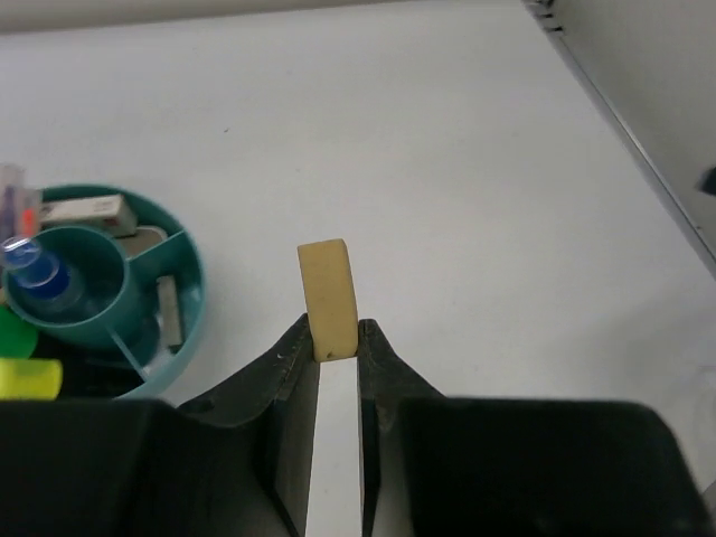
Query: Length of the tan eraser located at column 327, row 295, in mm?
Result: 34mm
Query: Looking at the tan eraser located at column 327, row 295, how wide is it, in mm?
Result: 14mm
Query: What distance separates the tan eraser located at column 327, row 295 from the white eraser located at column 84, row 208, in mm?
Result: 243mm
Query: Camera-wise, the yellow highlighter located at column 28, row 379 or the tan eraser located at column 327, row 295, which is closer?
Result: the tan eraser
